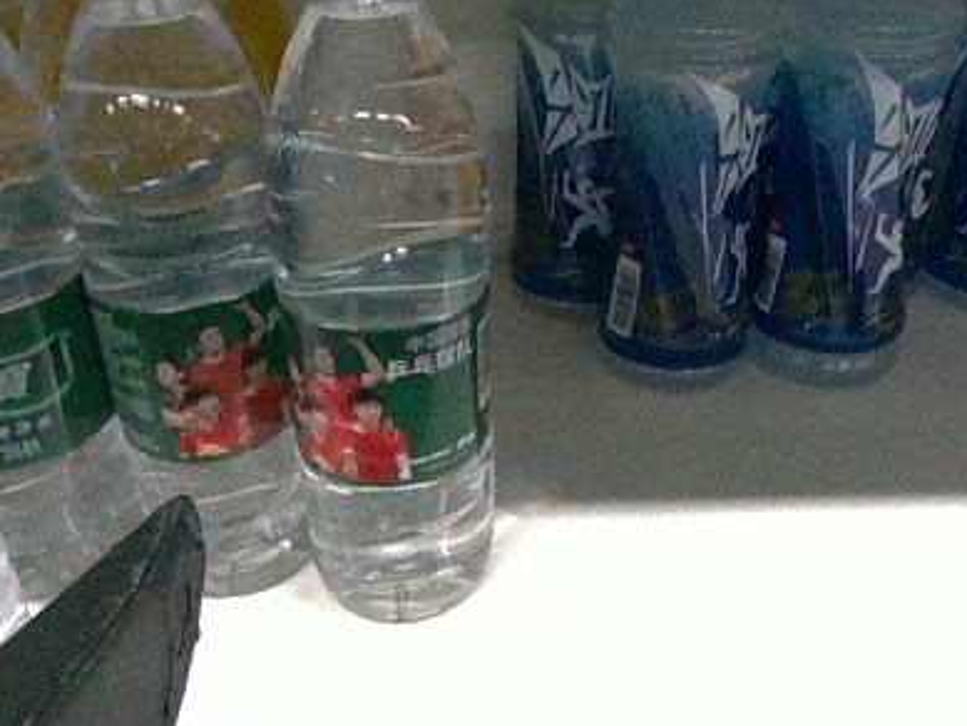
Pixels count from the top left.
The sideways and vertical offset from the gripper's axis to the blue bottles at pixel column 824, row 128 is 10.7 centimetres right and 7.5 centimetres down.
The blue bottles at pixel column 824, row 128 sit 39.8 centimetres from the camera.
